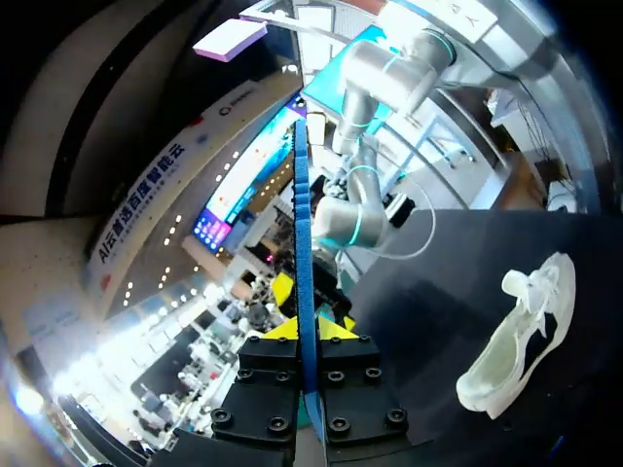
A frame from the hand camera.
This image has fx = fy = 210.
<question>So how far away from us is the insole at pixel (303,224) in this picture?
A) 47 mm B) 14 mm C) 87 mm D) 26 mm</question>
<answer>C)</answer>
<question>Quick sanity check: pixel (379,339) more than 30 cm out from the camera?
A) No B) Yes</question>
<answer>B)</answer>
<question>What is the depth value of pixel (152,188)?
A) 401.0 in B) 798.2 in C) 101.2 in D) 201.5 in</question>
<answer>D)</answer>
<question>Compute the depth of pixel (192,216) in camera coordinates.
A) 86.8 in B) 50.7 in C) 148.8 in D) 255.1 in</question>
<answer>D)</answer>
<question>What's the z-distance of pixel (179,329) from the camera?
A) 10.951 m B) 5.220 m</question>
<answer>B)</answer>
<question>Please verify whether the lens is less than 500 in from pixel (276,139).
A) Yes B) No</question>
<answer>A)</answer>
